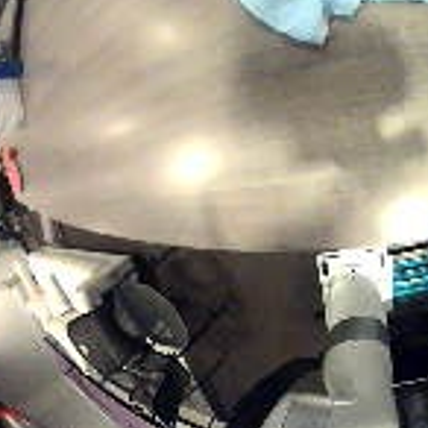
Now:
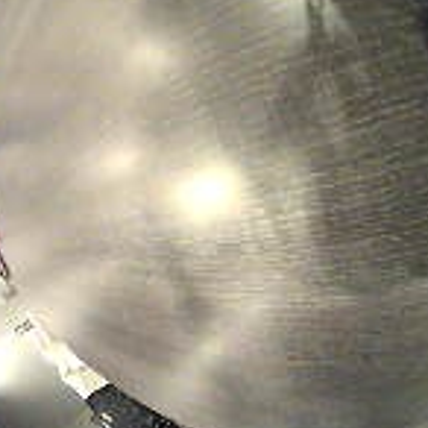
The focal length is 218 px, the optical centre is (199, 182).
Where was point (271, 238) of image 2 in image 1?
[208, 45]
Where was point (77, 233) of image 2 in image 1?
[136, 72]
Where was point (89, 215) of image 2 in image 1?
[146, 59]
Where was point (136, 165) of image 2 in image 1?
[173, 34]
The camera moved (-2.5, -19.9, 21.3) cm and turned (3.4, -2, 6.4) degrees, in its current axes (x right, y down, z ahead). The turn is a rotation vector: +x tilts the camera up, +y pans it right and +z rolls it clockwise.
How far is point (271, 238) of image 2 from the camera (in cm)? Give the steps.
Match in image 1: (208, 45)
Lens distortion: too large to triangulate
Depth ≈ 7.6 cm
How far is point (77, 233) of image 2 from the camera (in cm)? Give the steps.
Match in image 1: (136, 72)
Lens distortion: too large to triangulate
Depth ≈ 15.3 cm
